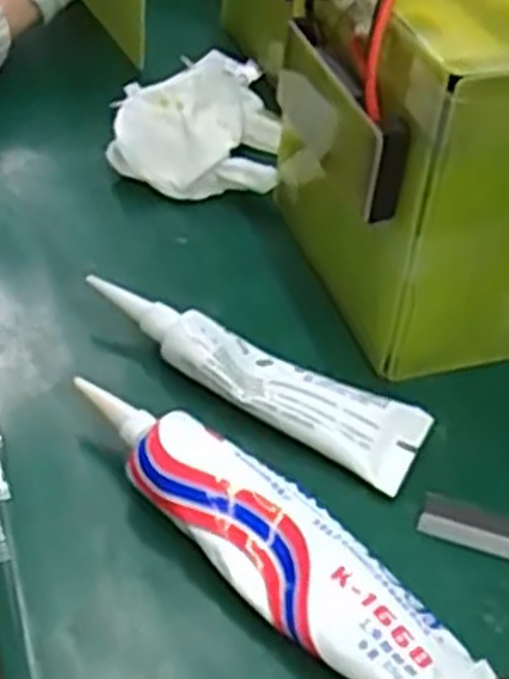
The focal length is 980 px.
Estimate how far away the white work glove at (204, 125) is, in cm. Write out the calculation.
Opposite edges: (112, 125), (281, 126)
Physical span: about 9.5 cm
Span in pixels = sqrt((281 - 112)^2 + (126 - 125)^2) = 169 px
Depth = focal length * physical span / span in pixels = 980 * 9.5 / 169 = 55.1 cm
